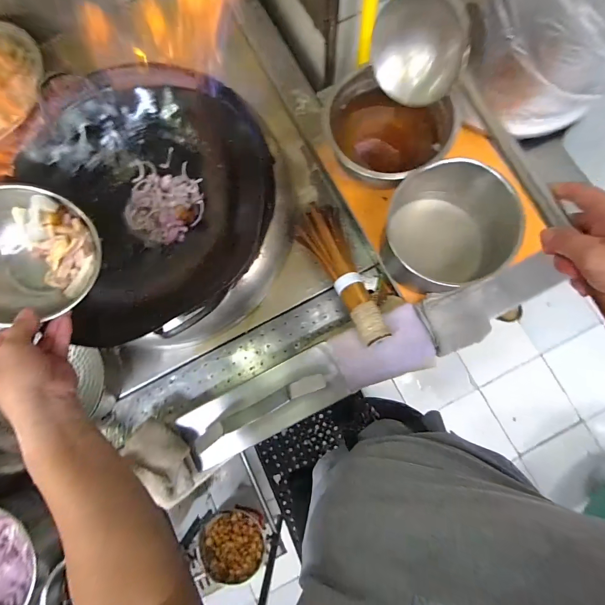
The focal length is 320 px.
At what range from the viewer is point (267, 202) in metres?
0.56

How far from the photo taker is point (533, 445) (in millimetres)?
1175

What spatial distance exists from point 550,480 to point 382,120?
1.33m

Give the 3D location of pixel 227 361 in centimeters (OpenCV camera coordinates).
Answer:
(-14.2, 11.2, 61.7)

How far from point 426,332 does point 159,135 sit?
567 mm

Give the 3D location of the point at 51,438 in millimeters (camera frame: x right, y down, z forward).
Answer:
(-246, 133, 319)

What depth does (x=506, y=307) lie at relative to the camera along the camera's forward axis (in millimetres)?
550

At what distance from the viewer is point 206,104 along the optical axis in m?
0.53

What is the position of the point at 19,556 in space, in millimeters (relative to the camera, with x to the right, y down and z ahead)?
(-394, 354, 453)

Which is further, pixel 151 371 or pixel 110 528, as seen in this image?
pixel 151 371

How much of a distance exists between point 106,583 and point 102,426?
34.9cm

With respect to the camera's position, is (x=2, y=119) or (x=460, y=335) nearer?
(x=460, y=335)

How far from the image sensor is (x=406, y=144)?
0.60 meters

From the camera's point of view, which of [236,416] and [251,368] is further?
[251,368]

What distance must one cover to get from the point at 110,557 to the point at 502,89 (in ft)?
2.50

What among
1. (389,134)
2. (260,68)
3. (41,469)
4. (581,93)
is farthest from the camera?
(260,68)

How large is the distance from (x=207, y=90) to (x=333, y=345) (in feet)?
1.50

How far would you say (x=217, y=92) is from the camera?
50.8cm

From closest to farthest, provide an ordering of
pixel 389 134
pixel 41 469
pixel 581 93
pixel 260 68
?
1. pixel 41 469
2. pixel 581 93
3. pixel 389 134
4. pixel 260 68

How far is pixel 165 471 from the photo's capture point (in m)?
0.49

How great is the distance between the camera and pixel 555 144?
23.55 inches

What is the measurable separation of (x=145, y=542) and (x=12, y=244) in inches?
15.31

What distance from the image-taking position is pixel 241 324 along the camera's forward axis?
627mm
